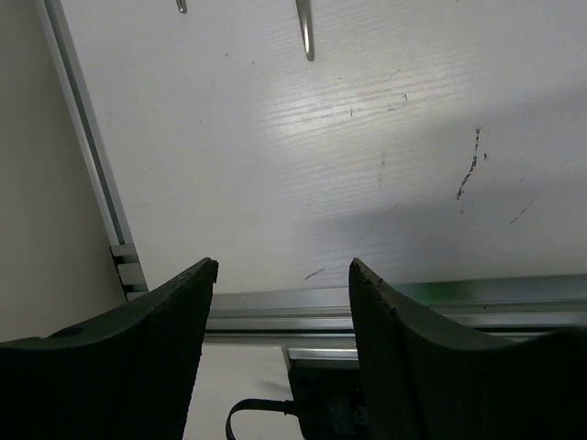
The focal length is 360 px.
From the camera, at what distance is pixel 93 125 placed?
0.986ft

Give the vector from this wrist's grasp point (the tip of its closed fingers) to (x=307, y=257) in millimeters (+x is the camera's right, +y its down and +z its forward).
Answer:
(16, 7, 104)

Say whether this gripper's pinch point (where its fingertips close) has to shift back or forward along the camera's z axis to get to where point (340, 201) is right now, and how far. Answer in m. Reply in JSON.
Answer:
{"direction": "forward", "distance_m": 0.084}

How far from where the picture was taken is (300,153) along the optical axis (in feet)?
0.770

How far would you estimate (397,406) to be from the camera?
7.5 cm

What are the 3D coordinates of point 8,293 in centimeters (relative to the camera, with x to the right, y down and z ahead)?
(-22.2, 5.5, 27.8)

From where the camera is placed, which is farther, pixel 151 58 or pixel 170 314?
pixel 151 58

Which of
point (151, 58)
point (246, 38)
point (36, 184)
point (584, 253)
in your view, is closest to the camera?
point (584, 253)

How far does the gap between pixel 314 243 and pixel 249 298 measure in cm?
7.4

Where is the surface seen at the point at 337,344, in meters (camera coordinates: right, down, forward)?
(0.032, 0.087, 0.259)

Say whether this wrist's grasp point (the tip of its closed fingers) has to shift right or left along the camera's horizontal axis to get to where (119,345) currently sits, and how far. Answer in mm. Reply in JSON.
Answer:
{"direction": "left", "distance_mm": 28}

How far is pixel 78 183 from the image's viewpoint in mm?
337

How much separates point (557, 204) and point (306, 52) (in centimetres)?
16.4

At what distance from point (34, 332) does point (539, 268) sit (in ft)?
1.213

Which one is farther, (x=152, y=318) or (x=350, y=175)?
(x=350, y=175)

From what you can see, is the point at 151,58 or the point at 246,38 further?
the point at 151,58

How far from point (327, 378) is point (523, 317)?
0.136 meters

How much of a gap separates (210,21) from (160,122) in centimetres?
7.9

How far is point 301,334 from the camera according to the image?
0.273m

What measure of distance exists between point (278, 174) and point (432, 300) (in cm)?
13.0

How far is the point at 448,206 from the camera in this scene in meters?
0.211

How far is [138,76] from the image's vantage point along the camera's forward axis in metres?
0.262

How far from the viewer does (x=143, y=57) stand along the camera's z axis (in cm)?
25.6

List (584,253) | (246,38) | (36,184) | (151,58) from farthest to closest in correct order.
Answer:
(36,184) > (151,58) > (246,38) > (584,253)

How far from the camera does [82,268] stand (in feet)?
1.093

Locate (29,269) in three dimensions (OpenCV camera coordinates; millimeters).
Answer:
(-217, 38, 293)

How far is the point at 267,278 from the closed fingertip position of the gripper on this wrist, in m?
0.124
